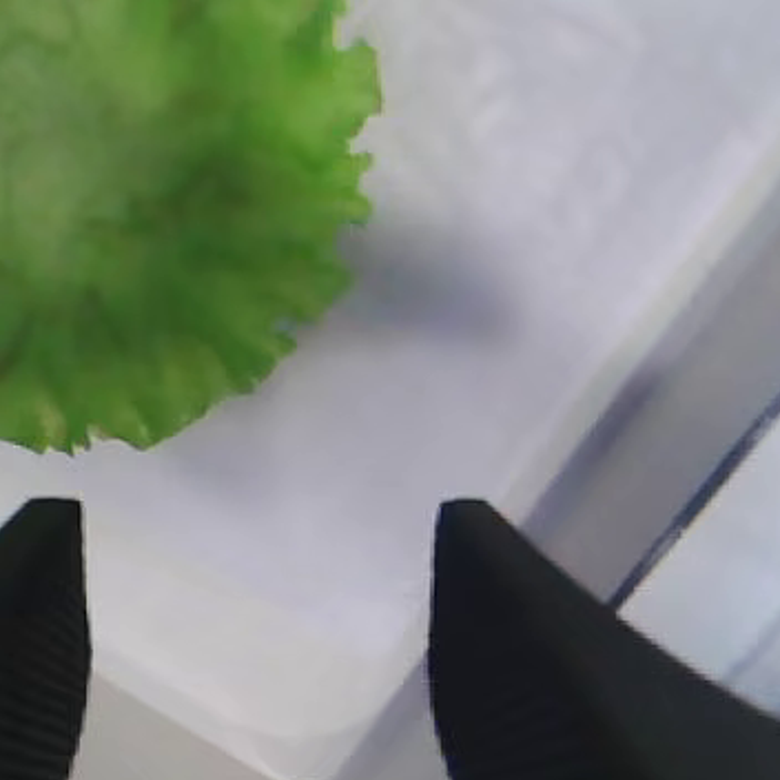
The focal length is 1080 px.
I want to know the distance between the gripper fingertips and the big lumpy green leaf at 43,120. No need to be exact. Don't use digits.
Ninety-two millimetres
